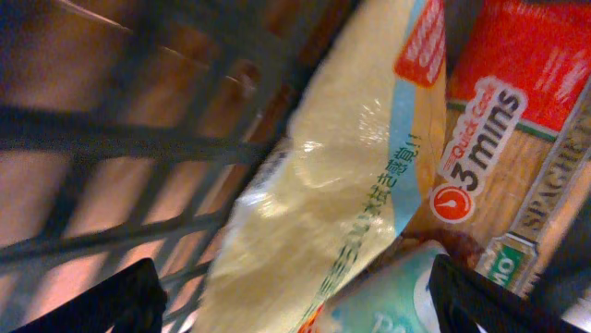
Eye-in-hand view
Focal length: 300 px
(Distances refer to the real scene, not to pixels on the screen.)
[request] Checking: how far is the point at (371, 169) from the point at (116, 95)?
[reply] 3.7 inches
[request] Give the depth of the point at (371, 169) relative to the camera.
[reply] 4.9 inches
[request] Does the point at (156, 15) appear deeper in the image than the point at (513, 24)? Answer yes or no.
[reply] No
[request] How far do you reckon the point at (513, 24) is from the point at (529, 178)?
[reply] 3.0 inches
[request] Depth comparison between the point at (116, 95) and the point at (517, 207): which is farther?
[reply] The point at (517, 207)
